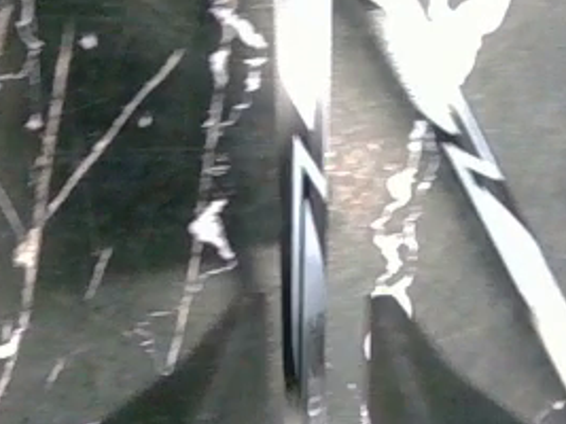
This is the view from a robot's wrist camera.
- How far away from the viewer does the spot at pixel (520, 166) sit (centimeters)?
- approximately 16.9 cm
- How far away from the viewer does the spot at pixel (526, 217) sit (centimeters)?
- approximately 17.5 cm
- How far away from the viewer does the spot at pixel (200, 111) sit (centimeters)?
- approximately 15.2 cm
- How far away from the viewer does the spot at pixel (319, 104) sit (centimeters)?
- approximately 15.2 cm
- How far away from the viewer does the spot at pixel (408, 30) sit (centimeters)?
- approximately 15.3 cm
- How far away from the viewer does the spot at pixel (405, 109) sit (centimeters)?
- approximately 16.0 cm
